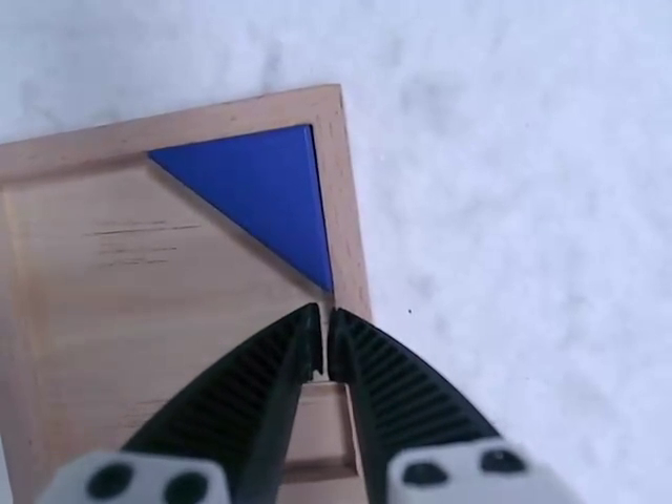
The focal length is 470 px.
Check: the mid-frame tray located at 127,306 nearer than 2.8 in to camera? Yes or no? no
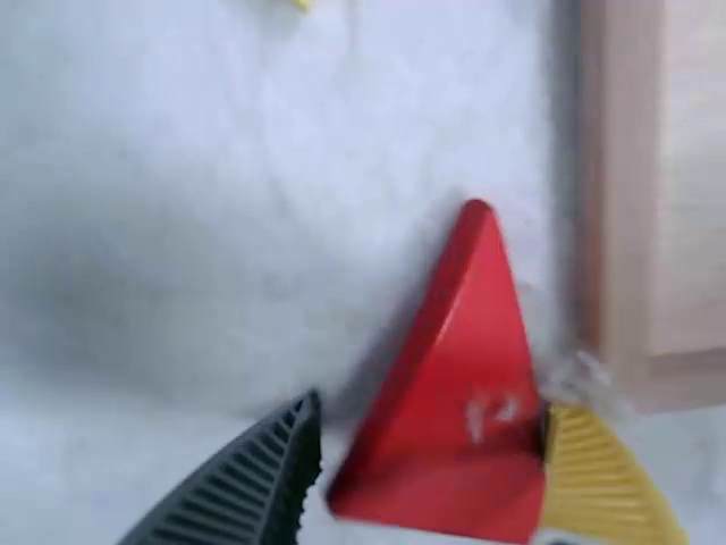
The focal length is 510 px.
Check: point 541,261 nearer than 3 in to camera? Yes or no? no
